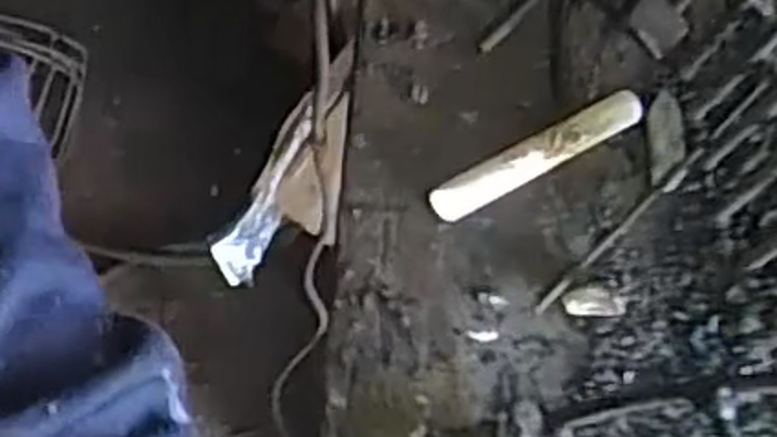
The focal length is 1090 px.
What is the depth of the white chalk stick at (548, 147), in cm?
35.6
